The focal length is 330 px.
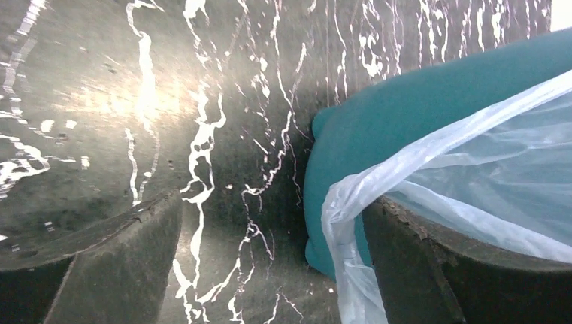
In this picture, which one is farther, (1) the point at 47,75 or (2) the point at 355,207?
(1) the point at 47,75

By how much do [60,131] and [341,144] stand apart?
174mm

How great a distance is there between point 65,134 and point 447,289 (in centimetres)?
20.4

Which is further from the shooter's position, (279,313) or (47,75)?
(279,313)

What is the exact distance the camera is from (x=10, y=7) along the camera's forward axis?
16.7 centimetres

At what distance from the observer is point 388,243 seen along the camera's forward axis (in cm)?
11.8

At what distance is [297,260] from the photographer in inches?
11.39

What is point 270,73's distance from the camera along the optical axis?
0.265 meters

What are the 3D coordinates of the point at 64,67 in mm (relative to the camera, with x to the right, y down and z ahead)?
(-129, -55, 182)

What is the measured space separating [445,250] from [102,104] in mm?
199

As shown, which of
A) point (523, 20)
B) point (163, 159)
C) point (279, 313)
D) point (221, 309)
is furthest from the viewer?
point (523, 20)

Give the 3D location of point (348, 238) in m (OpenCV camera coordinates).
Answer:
(0.026, 0.032, 0.138)

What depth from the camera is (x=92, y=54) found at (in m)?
0.191

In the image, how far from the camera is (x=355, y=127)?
0.220 meters

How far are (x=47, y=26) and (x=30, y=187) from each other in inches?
3.60

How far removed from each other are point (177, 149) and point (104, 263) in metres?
0.149

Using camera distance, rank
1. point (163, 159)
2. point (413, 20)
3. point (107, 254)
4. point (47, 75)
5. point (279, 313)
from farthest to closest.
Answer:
point (413, 20) → point (279, 313) → point (163, 159) → point (47, 75) → point (107, 254)

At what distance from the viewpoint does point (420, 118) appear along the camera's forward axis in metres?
0.177

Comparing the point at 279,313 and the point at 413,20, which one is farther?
the point at 413,20

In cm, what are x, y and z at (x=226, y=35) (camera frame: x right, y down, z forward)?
(-4.5, -9.5, 24.1)

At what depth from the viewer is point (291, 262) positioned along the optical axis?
0.285 metres

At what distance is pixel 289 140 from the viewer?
0.280 meters

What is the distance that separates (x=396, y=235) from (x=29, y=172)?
19.2cm
